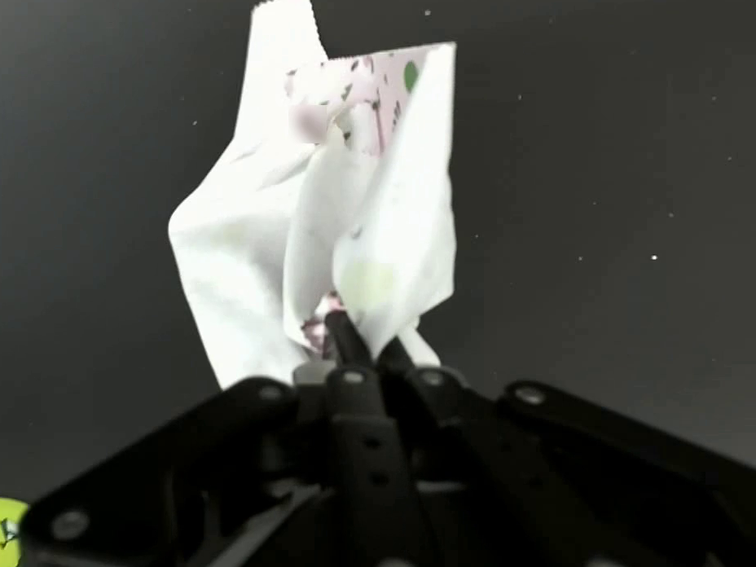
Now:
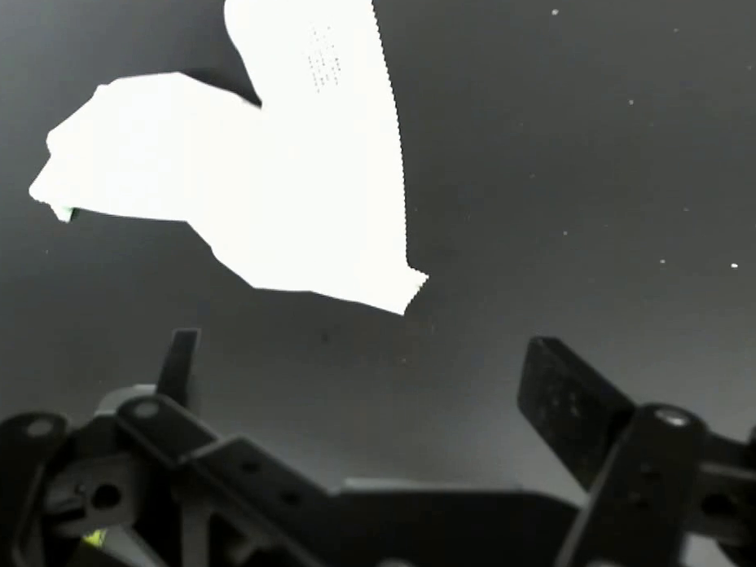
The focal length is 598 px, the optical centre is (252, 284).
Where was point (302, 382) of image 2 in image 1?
hidden
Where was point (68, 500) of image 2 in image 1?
on the gripper
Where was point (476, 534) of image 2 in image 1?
on the gripper
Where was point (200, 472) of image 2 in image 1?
on the gripper
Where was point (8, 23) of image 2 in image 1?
out of view
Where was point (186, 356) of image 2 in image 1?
on the gripper
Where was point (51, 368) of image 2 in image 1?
out of view
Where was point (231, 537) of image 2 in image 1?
on the gripper
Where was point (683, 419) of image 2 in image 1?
on the gripper
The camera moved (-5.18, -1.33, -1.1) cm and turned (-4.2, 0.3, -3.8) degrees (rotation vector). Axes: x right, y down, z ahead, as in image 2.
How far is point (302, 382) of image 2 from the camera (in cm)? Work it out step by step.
Same point in image 1: hidden, so can't triangulate
Depth by eye: about 40.9 cm
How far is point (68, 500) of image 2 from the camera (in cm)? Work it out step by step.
Same point in image 1: it moves with the camera, so can't triangulate
Depth by eye: about 11.0 cm
